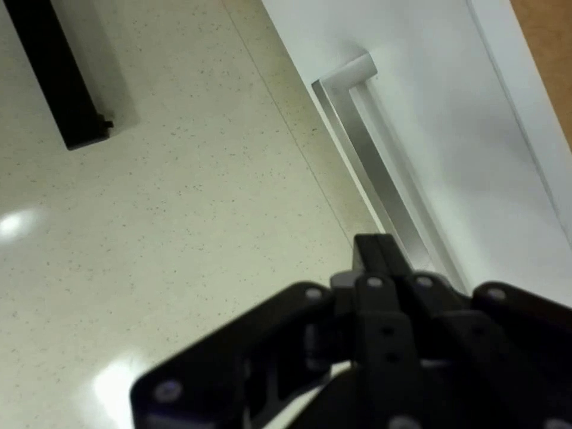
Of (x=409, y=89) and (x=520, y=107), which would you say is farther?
(x=409, y=89)

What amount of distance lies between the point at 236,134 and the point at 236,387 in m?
0.92

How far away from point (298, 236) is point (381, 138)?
2.620 ft

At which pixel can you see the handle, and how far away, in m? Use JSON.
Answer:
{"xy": [376, 170], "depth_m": 0.235}

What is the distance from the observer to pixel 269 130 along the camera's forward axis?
1003 mm

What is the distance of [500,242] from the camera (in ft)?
0.72

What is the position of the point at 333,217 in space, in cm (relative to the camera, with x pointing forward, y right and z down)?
(105.3, 11.6, 0.6)

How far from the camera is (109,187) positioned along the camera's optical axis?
0.91m

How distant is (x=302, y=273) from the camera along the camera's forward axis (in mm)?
1036

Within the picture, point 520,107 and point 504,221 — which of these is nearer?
point 520,107

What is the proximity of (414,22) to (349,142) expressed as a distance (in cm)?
6.5

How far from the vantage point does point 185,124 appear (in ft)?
3.10

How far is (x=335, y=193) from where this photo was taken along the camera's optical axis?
3.453ft

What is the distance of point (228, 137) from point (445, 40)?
0.82m

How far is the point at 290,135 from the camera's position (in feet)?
3.34

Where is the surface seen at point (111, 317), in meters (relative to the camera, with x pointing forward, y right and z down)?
(0.920, -0.364, 0.216)

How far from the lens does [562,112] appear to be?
347 mm

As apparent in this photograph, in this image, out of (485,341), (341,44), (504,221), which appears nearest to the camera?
(485,341)
